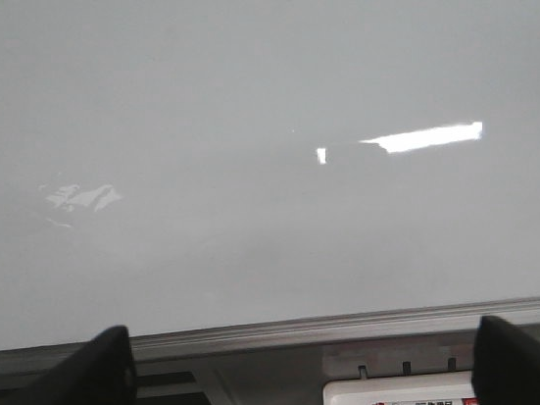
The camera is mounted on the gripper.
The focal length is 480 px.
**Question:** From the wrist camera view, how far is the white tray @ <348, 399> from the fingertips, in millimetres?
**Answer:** Approx. 352 mm.

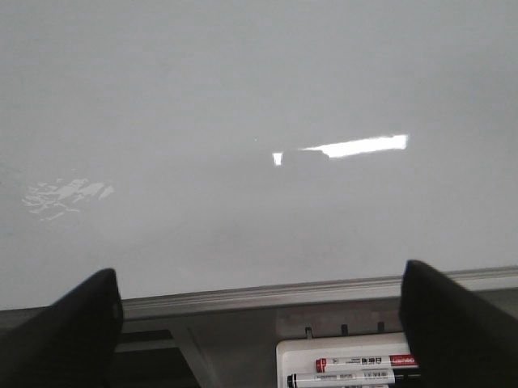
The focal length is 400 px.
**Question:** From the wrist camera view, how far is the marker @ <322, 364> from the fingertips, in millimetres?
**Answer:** Approx. 367 mm.

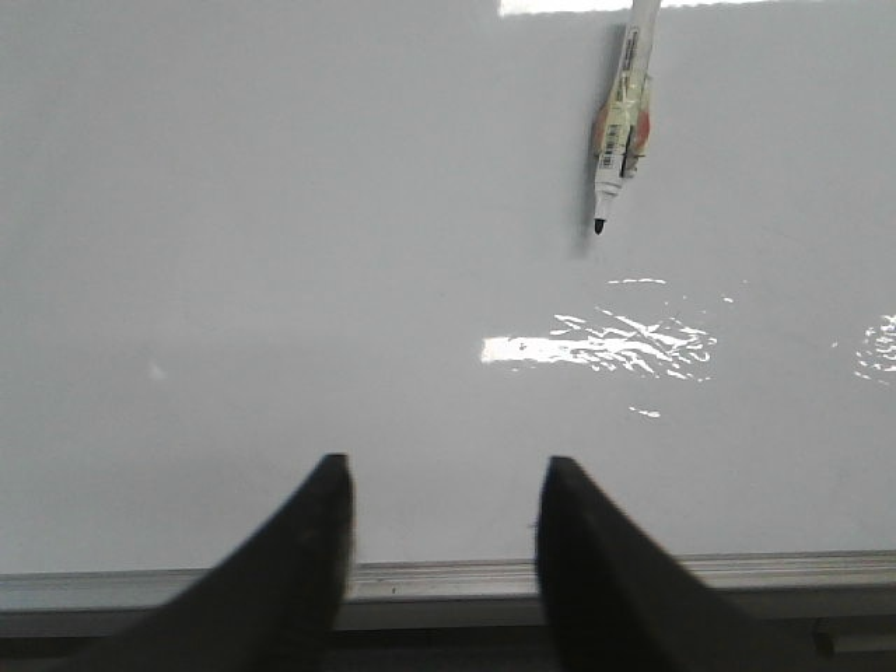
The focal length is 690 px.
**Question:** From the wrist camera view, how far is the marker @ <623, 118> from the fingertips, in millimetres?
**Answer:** Approx. 293 mm.

